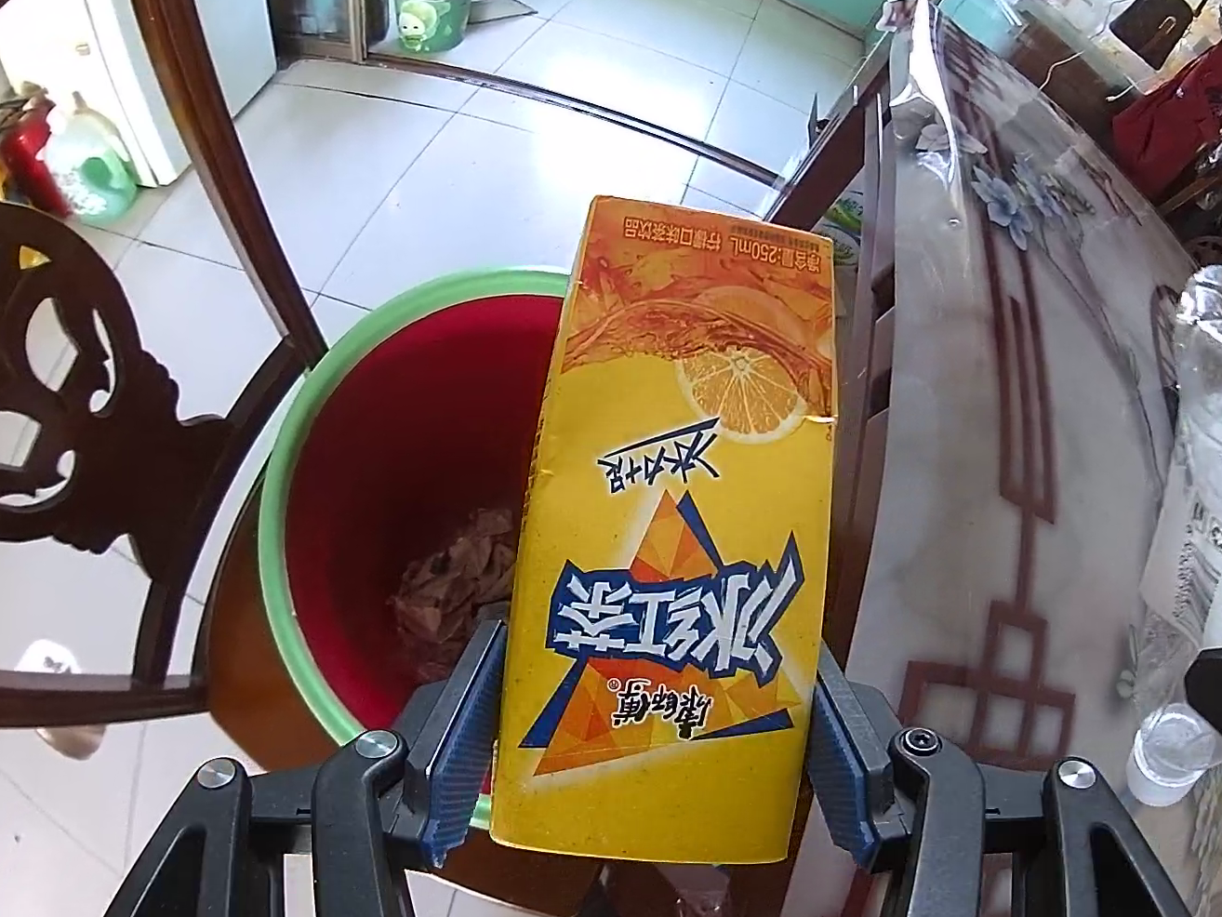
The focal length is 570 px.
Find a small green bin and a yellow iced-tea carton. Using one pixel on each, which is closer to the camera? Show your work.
Small green bin: at (425, 21), depth ~ 105.2 cm
Yellow iced-tea carton: at (683, 536), depth ~ 9.7 cm
Compare the depths: 9.7 < 105.2
Closer to the camera: yellow iced-tea carton
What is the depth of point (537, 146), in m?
1.13
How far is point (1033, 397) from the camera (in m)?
0.23
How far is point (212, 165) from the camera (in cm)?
21.7
